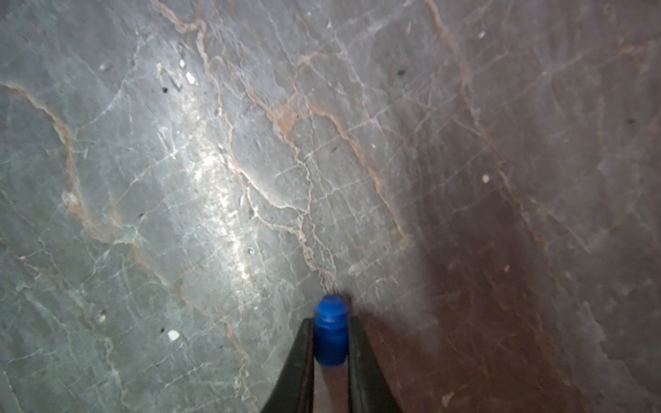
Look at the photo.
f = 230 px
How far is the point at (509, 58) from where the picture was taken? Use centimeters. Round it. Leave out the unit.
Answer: 9
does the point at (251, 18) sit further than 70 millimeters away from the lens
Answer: Yes.
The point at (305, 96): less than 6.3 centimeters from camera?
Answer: No.
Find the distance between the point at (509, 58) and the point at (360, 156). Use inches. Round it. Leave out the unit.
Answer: 3
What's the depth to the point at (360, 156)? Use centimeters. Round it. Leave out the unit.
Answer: 10
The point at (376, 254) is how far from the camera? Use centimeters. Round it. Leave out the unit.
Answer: 10
